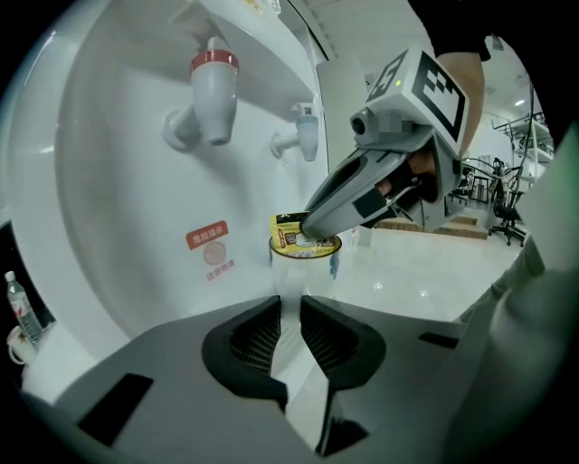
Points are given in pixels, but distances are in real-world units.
spatial distance the spot at pixel x=323, y=143 to the spot at pixel x=346, y=149 = 24 centimeters.
spatial distance the spot at pixel x=383, y=272 to the spot at pixel x=386, y=257 = 27 centimeters.
spatial distance the spot at pixel x=331, y=137 to the spot at pixel x=355, y=236 = 104 centimeters.
